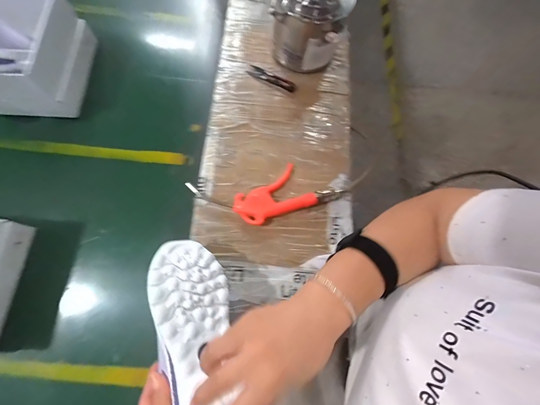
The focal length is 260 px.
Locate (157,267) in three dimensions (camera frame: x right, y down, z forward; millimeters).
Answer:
(-136, 78, 316)

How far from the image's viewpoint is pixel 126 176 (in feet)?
1.570

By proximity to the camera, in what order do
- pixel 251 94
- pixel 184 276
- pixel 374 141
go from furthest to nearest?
pixel 374 141, pixel 251 94, pixel 184 276

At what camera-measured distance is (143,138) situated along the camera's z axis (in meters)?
0.565

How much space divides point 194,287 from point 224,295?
3.9 cm

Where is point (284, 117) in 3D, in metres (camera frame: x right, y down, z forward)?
(0.028, -0.162, 0.498)

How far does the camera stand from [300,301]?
24.3 cm

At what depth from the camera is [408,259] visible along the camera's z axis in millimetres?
278

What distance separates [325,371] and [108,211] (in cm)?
46.2

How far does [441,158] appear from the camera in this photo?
4.606 feet

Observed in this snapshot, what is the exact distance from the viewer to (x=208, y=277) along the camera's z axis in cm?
33.1

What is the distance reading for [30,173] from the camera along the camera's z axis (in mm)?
464

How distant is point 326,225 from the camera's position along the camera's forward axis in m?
0.442

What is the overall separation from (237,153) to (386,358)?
36.4 centimetres

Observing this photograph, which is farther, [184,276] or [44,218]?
[44,218]

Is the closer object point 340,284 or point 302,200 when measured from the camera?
point 340,284

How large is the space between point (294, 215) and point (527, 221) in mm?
289

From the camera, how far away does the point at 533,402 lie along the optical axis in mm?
145

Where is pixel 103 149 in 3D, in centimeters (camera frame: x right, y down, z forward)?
(-31.0, -9.8, 48.6)

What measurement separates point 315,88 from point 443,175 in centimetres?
116.0

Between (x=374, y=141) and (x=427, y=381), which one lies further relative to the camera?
(x=374, y=141)

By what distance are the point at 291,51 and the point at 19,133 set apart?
53.2 cm

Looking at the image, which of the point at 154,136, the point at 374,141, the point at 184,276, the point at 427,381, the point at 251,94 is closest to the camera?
the point at 427,381
